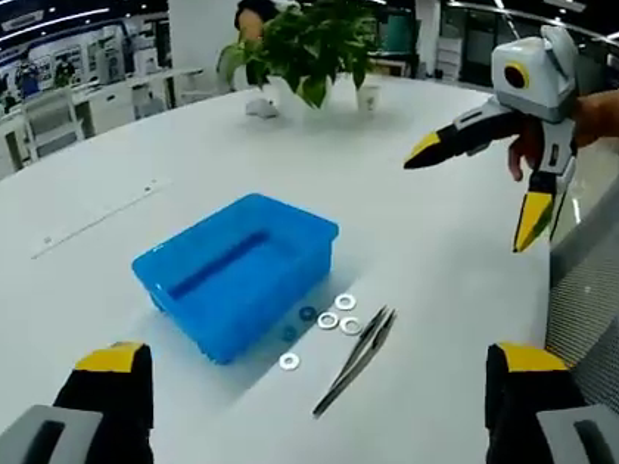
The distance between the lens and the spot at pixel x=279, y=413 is 19.7 cm.
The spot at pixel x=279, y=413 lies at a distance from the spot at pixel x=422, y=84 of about 170.2 cm.
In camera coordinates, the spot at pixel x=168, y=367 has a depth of 22.3 cm.
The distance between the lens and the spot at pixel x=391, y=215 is 40.8 cm.
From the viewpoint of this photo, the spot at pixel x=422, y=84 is 147.6 cm away.
